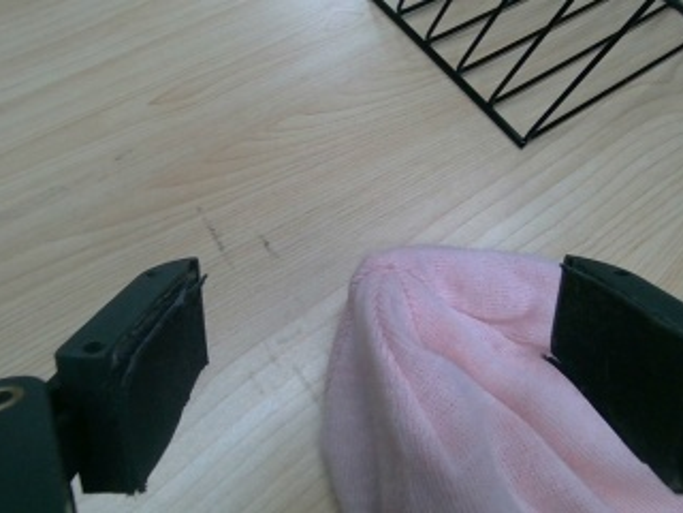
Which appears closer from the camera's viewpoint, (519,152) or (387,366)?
(387,366)

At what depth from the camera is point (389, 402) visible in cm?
15.5

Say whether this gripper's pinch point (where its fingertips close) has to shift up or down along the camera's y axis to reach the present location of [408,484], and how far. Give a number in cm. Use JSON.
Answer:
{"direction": "down", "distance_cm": 6.6}

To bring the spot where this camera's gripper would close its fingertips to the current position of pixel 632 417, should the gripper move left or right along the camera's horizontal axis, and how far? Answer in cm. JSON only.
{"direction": "right", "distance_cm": 4.3}

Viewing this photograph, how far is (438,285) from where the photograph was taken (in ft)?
0.673

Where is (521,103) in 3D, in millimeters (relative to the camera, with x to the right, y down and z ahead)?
(113, -96, 293)

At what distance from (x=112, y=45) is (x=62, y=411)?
0.968 ft

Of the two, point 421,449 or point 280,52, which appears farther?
point 280,52

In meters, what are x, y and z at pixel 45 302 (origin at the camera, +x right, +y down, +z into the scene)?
(-0.143, 0.022, 0.220)

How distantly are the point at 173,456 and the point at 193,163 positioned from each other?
5.97 inches

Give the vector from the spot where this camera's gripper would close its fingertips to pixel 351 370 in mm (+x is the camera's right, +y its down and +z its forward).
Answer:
(-3, 42, 87)

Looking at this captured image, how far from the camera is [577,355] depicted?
94mm

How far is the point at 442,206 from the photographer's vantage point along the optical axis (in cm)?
25.8

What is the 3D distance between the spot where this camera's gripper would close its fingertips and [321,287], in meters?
0.121

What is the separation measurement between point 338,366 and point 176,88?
0.640 ft

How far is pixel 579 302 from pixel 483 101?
0.226 m

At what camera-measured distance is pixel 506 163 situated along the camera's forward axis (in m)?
0.274

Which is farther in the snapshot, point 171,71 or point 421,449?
point 171,71

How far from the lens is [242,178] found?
0.256 m

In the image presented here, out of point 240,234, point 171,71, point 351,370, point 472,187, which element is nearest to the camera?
point 351,370

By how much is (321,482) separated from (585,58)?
1.018 ft

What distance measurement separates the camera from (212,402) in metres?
0.207

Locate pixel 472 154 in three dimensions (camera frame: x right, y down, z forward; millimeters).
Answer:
(77, -60, 274)

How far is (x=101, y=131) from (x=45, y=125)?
0.107ft

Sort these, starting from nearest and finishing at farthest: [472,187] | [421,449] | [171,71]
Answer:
[421,449]
[472,187]
[171,71]

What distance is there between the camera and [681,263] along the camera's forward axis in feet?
0.833

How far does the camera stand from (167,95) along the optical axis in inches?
10.90
